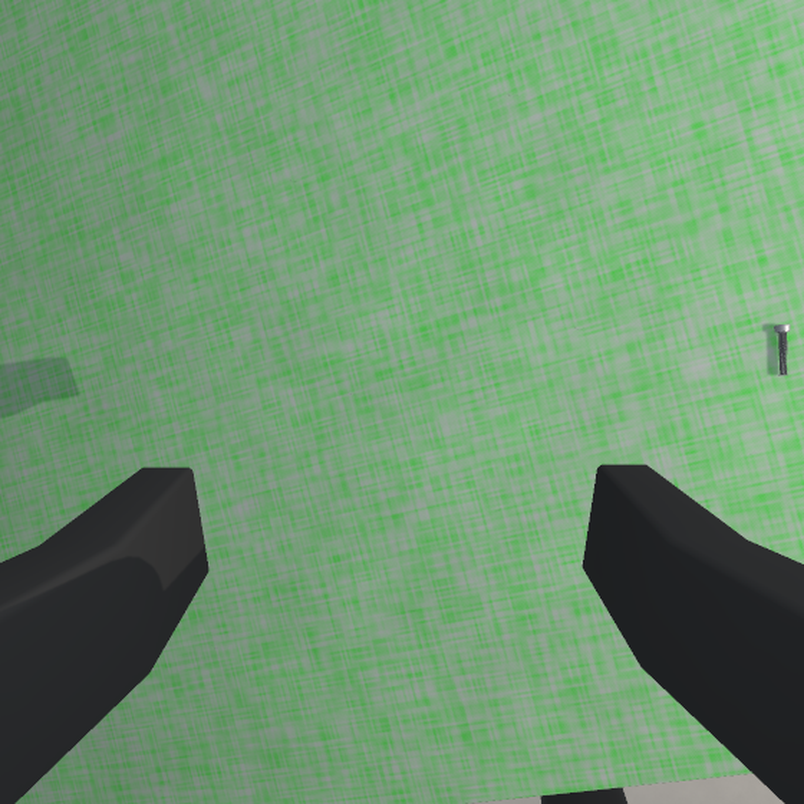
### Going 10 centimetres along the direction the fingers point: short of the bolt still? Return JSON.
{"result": true}

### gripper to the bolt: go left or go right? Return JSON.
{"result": "right"}

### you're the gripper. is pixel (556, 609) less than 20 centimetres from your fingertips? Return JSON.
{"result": false}

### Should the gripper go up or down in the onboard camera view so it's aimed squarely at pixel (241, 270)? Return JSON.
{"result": "up"}

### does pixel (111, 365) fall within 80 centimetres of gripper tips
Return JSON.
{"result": true}

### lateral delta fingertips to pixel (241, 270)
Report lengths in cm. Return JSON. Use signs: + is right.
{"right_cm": -11.7}

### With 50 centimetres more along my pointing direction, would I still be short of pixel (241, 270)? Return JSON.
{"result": false}

